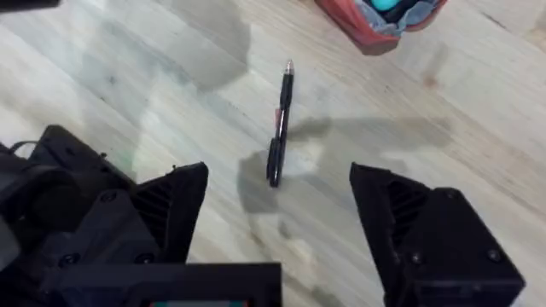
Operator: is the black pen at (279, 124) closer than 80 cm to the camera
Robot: yep
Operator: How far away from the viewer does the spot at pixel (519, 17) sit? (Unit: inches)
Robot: 12.4 in
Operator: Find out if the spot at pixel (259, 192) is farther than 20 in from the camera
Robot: nope
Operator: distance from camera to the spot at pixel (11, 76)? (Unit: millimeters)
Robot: 407 mm
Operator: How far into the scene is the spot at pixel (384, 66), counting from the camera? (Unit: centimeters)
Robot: 33.8 cm
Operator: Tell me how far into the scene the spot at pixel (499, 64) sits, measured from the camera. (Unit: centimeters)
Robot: 32.1 cm
